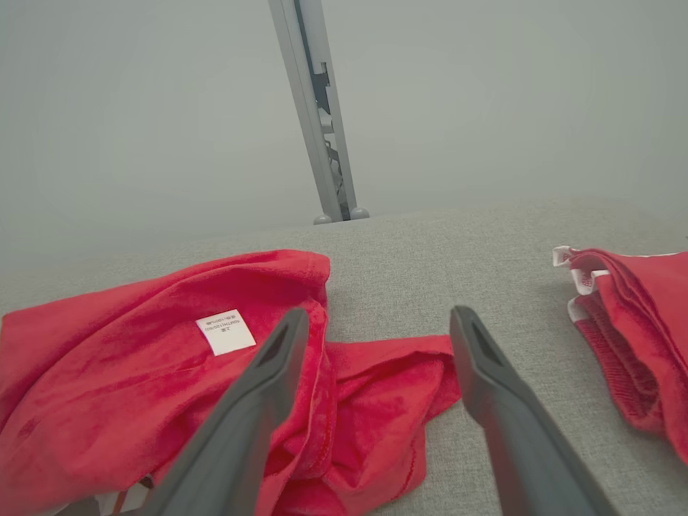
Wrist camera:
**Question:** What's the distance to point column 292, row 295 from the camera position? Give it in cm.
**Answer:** Its depth is about 25.1 cm.

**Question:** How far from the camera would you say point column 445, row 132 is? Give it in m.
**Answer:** 0.641 m, roughly.

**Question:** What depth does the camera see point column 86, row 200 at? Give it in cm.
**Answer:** It's roughly 72.9 cm from the lens.

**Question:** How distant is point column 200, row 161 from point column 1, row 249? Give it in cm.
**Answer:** Somewhere around 50.1 cm.

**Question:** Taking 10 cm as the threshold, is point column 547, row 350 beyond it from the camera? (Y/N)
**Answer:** Y

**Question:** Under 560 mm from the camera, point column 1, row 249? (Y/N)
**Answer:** N

